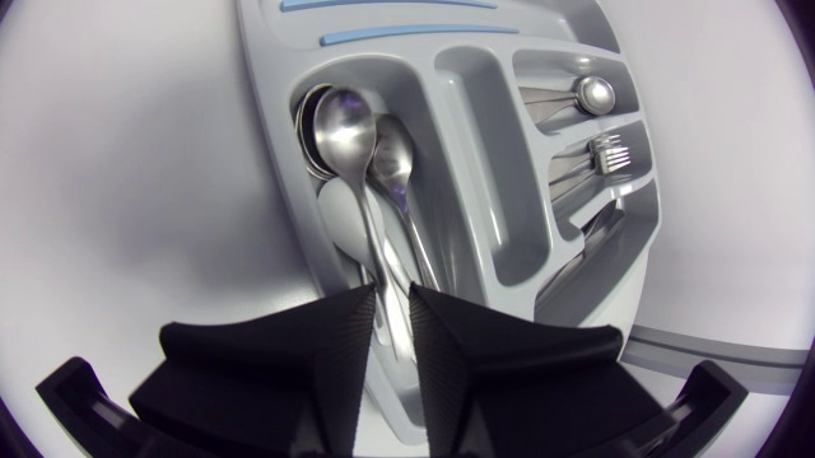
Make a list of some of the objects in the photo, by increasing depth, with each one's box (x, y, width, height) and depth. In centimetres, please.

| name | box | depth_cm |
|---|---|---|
| gray cutlery tray | [238, 0, 422, 444] | 16.6 |
| metal fork | [549, 134, 83, 52] | 24.5 |

